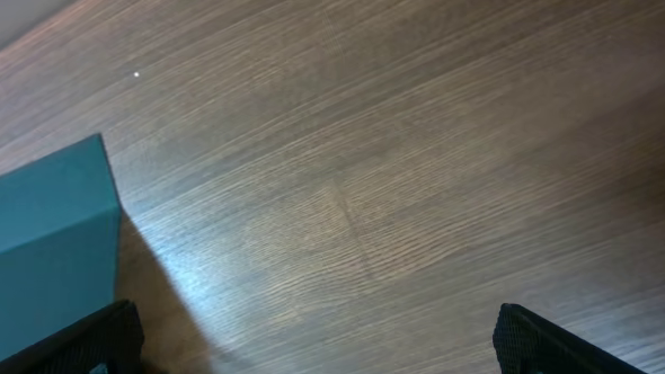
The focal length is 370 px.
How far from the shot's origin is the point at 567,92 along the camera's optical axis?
0.981 feet

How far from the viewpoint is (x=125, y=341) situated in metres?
0.086

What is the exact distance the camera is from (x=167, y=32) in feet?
1.140

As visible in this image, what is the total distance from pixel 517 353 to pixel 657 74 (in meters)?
0.318

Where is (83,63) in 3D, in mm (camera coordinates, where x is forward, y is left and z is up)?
(359, 253, 126)

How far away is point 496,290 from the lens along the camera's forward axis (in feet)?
0.989

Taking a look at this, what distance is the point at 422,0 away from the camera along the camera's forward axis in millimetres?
316

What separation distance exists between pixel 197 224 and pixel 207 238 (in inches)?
0.64

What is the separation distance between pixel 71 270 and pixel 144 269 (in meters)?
0.081

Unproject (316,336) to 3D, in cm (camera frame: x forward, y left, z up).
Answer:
(32.0, 1.5, -13.1)

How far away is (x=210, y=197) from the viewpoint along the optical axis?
0.337m

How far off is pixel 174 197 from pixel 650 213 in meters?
0.399

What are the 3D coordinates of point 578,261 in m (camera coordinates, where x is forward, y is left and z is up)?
(0.294, -0.194, -0.059)

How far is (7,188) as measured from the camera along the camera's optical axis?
1.201ft

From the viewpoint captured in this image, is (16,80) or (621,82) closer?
(621,82)

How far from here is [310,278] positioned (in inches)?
12.68

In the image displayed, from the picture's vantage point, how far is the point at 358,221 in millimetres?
318

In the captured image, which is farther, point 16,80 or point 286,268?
point 16,80

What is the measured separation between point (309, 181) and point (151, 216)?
0.518ft

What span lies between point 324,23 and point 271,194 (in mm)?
161

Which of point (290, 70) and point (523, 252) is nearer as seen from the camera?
point (523, 252)
